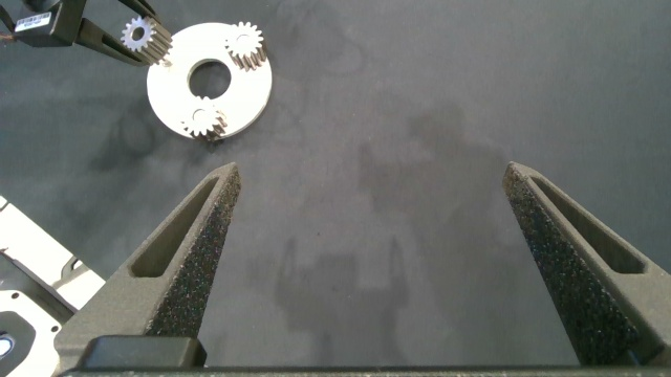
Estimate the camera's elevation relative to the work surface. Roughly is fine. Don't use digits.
three hundred sixty millimetres
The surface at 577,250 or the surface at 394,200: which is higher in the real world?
the surface at 577,250
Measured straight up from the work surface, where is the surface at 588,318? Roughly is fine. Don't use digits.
two hundred seventy-seven millimetres
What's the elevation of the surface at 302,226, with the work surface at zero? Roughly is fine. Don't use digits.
zero millimetres
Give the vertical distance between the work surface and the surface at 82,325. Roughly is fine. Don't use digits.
two hundred ninety-two millimetres
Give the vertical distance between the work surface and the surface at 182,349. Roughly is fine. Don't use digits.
two hundred ninety-six millimetres
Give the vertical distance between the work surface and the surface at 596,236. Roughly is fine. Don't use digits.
two hundred seventy-one millimetres
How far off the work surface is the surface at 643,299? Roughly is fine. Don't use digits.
two hundred eighty-nine millimetres
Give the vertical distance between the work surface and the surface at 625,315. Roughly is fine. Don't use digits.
two hundred eighty-eight millimetres
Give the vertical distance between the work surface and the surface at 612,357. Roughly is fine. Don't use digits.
two hundred eighty-three millimetres
